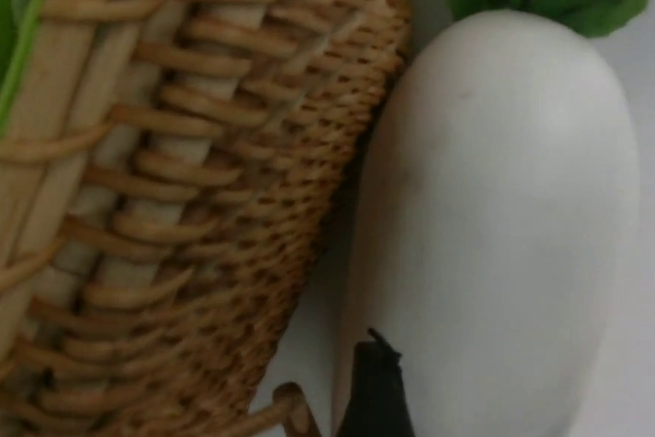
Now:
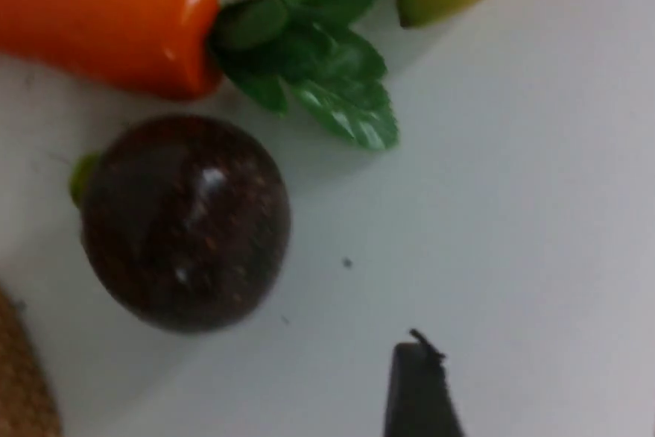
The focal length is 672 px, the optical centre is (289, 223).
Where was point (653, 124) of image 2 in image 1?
out of view
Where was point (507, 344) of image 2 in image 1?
out of view
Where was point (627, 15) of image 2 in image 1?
out of view
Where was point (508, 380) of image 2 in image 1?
out of view
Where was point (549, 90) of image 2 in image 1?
out of view
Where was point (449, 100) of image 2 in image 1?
out of view
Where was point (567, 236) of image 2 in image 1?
out of view
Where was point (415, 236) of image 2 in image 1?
out of view
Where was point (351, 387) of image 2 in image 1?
on the gripper
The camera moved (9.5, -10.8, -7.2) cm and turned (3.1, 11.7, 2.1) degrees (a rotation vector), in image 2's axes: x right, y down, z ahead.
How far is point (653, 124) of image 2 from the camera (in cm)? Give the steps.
In image 1: out of view, so can't triangulate
Depth by eye ≈ 22.6 cm
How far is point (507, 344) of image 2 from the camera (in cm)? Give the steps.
In image 1: out of view, so can't triangulate
Depth by eye ≈ 23.2 cm
